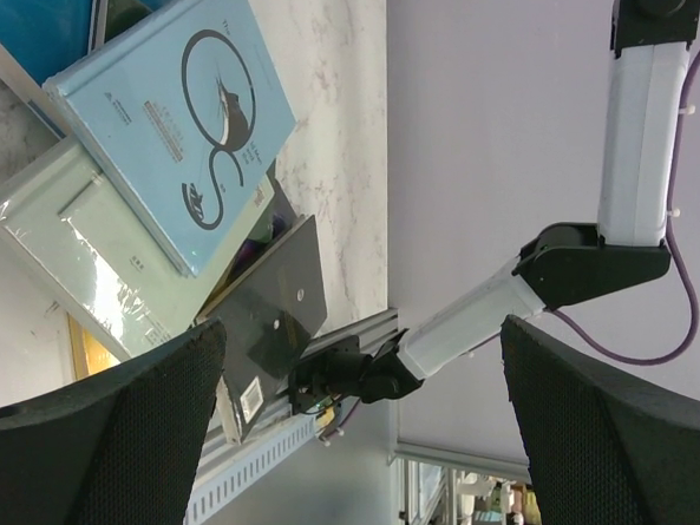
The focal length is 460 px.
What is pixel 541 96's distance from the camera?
2.670 ft

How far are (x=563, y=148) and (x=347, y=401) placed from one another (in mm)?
577

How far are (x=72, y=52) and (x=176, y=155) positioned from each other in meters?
0.091

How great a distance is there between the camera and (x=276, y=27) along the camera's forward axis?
0.566m

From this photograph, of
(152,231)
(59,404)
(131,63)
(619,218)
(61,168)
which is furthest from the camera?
(619,218)

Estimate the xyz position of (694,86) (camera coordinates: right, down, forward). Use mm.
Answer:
(552, -282, 715)

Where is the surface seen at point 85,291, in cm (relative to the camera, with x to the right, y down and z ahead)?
(-15.5, 1.7, 27.4)

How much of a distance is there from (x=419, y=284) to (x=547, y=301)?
470 millimetres

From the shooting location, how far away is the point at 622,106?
0.391 meters

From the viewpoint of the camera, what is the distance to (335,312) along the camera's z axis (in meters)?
0.722

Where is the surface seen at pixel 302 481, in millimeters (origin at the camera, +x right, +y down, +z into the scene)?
(-65, 303, 638)

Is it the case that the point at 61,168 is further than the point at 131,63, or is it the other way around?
the point at 131,63

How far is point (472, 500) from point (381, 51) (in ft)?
4.662

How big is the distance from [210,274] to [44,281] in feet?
0.425

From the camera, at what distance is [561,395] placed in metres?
0.098

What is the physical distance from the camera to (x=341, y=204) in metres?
0.732

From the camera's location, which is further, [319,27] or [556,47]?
[556,47]

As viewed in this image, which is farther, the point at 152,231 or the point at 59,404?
the point at 152,231

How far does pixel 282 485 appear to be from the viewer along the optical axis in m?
0.593

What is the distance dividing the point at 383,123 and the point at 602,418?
33.62 inches

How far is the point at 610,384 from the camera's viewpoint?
8.3 cm

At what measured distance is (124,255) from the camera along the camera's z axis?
0.974 ft

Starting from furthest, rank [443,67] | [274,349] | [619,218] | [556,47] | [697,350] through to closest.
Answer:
[443,67] → [556,47] → [697,350] → [274,349] → [619,218]
